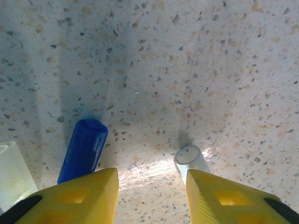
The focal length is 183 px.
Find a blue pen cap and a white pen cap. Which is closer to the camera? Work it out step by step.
Blue pen cap: pixel (84, 150), depth ≈ 8.4 cm
White pen cap: pixel (191, 158), depth ≈ 10.5 cm
Comparison: 8.4 < 10.5
Closer to the camera: blue pen cap
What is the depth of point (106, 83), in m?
0.09
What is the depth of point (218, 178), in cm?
7.7
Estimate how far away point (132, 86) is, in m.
0.09
